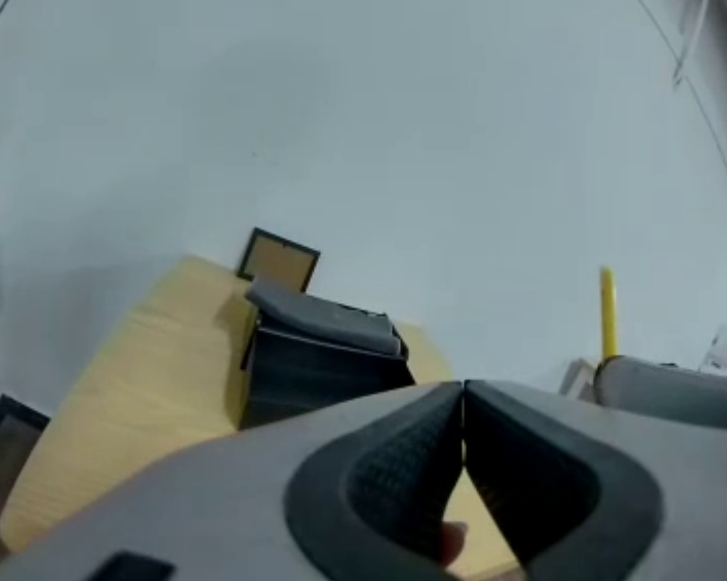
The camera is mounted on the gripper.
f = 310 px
Prompt: Need to know the nearer one: pixel (662, 343) or the box at (321, 347).
Response: the box at (321, 347)

Prompt: As seen in the photo, which lies farther from the camera: pixel (678, 343) or pixel (465, 362)?
Response: pixel (678, 343)

Prompt: Next, the distance between pixel (678, 343) and the box at (321, 347). [mm] A rough figure will do.
Response: 2361 millimetres

Prompt: How far off is pixel (604, 1) from pixel (717, 124) in mm? A rough figure will do.
Response: 1257 millimetres

Prompt: does pixel (717, 124) sit closer to the lens than pixel (210, 140) does
Response: no

